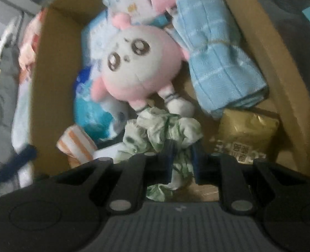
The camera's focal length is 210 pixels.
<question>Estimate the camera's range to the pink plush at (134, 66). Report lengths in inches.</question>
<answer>8.2 in.</answer>
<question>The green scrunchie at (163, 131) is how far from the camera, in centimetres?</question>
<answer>13.9 cm.</answer>
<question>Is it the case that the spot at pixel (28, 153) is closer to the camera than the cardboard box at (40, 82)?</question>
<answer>Yes.</answer>
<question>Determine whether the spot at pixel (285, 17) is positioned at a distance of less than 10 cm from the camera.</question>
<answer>No.</answer>
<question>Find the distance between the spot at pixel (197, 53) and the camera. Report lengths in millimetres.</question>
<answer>193 mm.</answer>
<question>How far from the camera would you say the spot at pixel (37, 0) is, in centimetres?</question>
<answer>154.2 cm.</answer>
